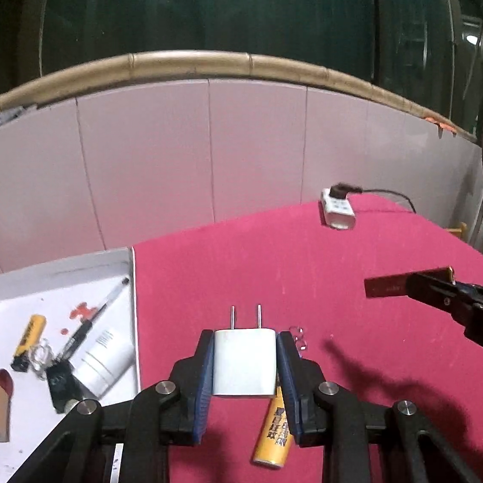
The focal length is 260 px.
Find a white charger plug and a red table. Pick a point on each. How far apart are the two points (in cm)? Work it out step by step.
White charger plug: at (244, 365), depth: about 10.2 cm
Red table: at (355, 262), depth: about 36.8 cm
Gap across the image: about 17.4 cm
Depth gap = 36.8 - 10.2 = 26.6 cm
Total distance = sqrt(gap across the image^2 + depth gap^2) = sqrt(17.4^2 + 26.6^2) = 31.8 cm
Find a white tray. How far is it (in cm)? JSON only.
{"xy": [48, 270], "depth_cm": 29.5}
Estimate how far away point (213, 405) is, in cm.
20.4
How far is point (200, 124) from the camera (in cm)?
35.6
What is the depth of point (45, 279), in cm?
29.8
